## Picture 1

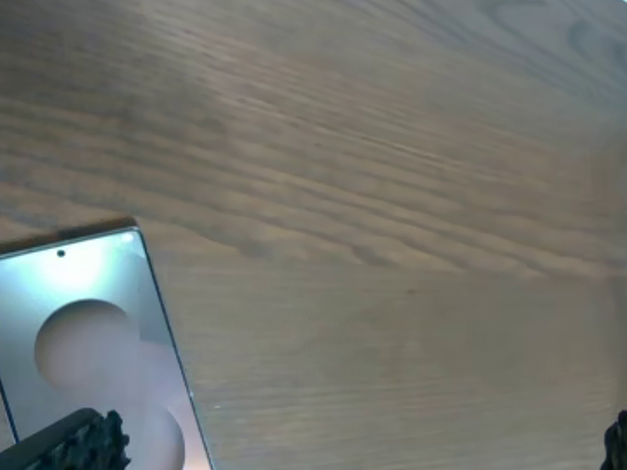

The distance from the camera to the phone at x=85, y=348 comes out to 27 centimeters.
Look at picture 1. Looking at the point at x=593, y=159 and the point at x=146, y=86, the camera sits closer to the point at x=146, y=86.
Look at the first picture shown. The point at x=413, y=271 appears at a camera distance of 39 centimeters.
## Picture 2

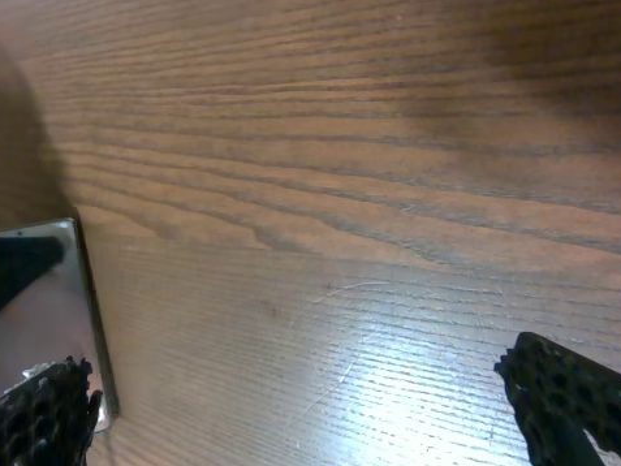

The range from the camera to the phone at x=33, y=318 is 31 centimeters.
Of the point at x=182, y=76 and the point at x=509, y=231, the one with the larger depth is the point at x=182, y=76.
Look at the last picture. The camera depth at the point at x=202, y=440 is 27 centimeters.
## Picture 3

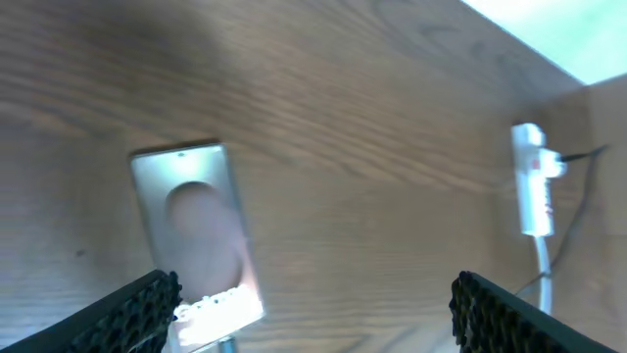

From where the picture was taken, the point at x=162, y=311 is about 9 centimeters away.
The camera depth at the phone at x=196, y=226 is 26 centimeters.
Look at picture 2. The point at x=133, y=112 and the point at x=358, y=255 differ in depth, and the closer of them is the point at x=358, y=255.
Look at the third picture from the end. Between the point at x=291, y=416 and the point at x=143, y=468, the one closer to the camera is the point at x=143, y=468.
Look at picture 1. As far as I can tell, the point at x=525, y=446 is 42 centimeters from the camera.
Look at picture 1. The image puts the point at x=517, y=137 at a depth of 49 centimeters.
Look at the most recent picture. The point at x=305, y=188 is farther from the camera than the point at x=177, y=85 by 6 centimeters.
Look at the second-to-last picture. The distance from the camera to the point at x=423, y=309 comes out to 21 centimeters.
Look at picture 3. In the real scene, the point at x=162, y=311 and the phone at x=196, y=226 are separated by 18 centimeters, point to point.
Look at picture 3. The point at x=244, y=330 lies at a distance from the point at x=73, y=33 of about 28 centimeters.
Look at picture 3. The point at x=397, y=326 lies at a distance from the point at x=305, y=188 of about 20 centimeters.
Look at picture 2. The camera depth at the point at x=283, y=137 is 23 centimeters.
